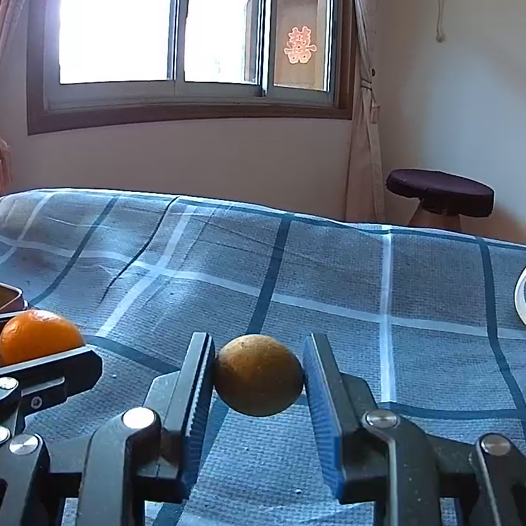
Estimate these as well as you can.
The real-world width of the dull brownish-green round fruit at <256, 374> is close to 2.7 centimetres.
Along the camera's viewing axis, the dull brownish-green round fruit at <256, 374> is 10.7 centimetres out.
